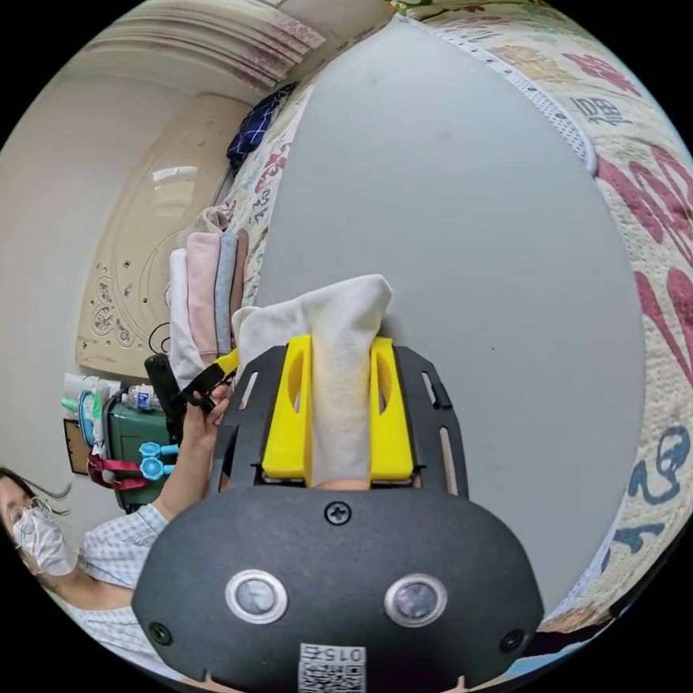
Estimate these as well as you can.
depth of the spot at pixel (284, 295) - 34.7 centimeters
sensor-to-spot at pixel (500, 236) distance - 14.1 centimeters
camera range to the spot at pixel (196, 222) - 89.4 centimeters
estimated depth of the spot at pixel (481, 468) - 13.8 centimeters
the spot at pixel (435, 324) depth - 17.3 centimeters
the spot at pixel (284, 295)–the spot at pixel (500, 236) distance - 30.6 centimeters
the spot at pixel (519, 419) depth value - 12.6 centimeters
